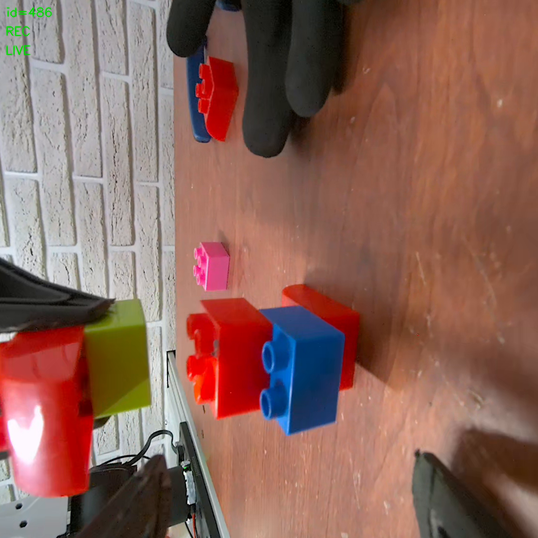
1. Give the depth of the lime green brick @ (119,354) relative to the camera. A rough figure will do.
12 cm.
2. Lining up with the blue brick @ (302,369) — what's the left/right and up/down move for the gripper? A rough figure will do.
0 cm right / 2 cm up.
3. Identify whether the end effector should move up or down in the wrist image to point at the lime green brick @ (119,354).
Up.
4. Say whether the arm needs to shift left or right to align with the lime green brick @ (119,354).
Left.
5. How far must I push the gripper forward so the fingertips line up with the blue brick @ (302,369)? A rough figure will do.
2 cm.
